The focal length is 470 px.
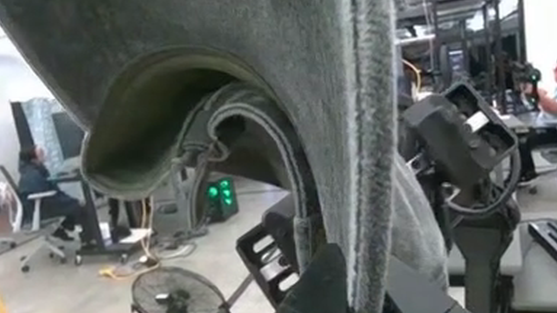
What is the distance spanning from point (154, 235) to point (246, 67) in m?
5.53

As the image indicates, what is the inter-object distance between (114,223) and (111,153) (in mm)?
5346

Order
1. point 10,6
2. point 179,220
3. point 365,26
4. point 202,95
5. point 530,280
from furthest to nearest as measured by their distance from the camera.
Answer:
point 179,220, point 530,280, point 202,95, point 10,6, point 365,26

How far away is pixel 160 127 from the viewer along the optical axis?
0.19 metres

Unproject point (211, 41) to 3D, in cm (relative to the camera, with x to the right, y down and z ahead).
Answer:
(-2.3, -4.0, 16.7)

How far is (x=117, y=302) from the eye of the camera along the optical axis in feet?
12.75

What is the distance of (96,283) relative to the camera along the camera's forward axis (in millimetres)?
4376

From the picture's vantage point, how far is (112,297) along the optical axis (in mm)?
3971

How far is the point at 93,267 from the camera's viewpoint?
4806 millimetres

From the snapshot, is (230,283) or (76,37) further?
(230,283)

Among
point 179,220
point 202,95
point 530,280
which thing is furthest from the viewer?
point 179,220

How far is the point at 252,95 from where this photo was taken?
168 millimetres

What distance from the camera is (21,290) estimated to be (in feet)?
14.65

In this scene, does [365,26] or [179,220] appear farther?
[179,220]

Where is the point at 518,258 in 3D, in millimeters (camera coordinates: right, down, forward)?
(560, 237, 1056)

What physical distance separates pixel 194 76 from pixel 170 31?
0.064 feet

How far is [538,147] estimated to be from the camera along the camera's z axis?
448.3 centimetres

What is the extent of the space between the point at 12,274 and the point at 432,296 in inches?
228.23

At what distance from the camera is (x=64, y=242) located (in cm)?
530.4

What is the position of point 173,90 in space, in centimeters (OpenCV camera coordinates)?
(-4.0, -2.5, 18.7)

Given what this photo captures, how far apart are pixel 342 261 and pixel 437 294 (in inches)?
0.91

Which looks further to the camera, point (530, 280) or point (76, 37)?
point (530, 280)
